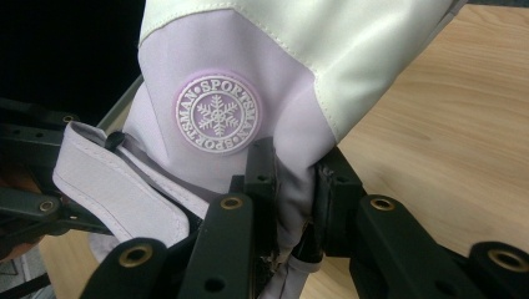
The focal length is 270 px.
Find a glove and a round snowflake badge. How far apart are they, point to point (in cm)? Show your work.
Glove: pixel (300, 50), depth ~ 7.8 cm
Round snowflake badge: pixel (216, 115), depth ~ 8.7 cm
Offset in the image plane ~ 3.1 cm
Depth offset = 8.7 - 7.8 = 0.9 cm
Straight-line distance = sqrt(offset in the image plane**2 + depth offset**2) = sqrt(3.1**2 + 0.9**2) = 3.2 cm
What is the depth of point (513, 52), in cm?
27.8
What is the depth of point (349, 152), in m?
0.295
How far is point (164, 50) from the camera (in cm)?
8.2
